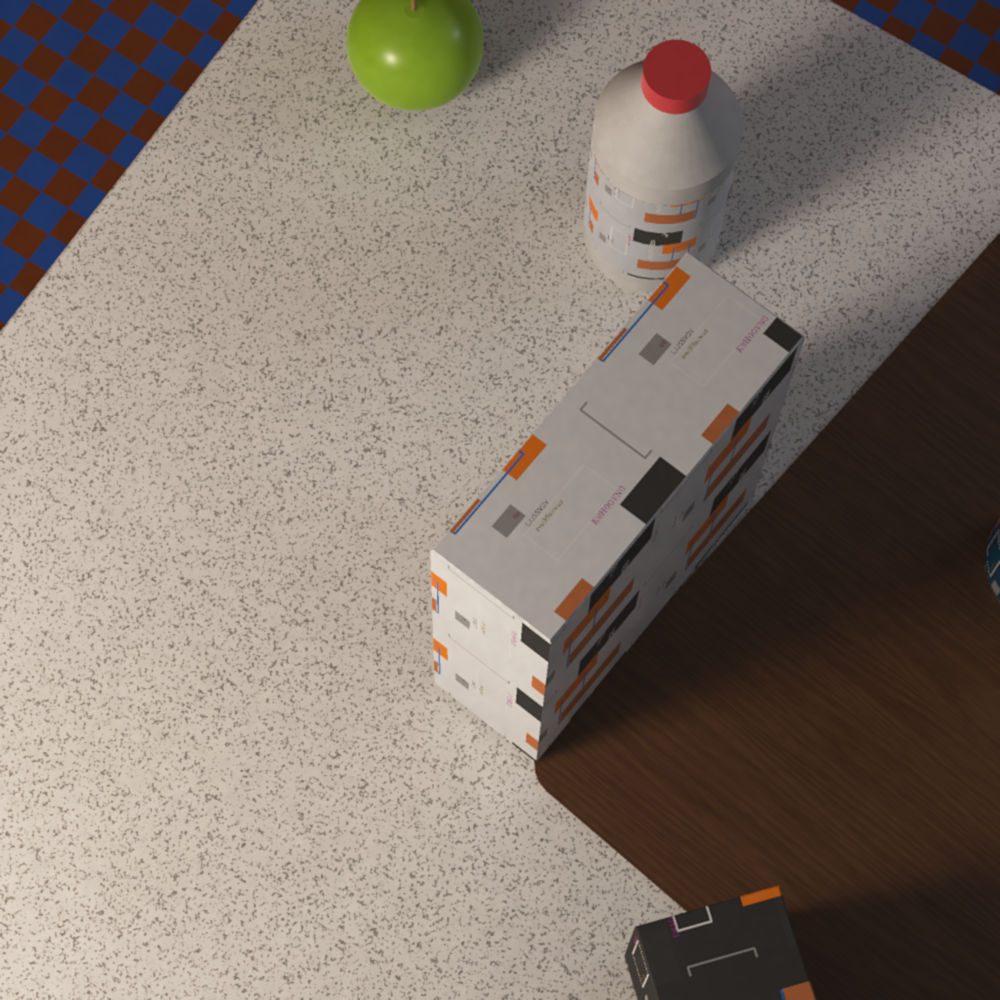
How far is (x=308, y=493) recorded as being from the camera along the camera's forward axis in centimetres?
123.2

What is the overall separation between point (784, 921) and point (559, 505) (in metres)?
0.21

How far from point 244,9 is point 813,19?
3.116 feet

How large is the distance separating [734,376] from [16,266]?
1.17 metres

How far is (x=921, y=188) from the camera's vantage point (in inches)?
50.83

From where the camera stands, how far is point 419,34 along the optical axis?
124.7cm

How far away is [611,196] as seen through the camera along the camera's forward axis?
1.19m

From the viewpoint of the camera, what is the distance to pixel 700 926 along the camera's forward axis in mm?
1088

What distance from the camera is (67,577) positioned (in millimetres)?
1216

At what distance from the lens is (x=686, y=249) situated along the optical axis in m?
1.23

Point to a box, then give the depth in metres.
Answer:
(608, 505), 1.023 metres

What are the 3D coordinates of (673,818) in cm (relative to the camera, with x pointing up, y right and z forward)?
(-14.6, 7.9, 118.1)

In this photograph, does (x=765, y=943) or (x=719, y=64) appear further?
(x=719, y=64)

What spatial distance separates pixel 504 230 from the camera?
128.0cm

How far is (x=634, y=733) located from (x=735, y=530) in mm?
111

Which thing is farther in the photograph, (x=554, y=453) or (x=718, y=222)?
(x=718, y=222)

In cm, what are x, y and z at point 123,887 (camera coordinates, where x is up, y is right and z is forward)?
(-17.5, -17.0, 116.8)

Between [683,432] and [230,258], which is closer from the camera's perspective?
[683,432]
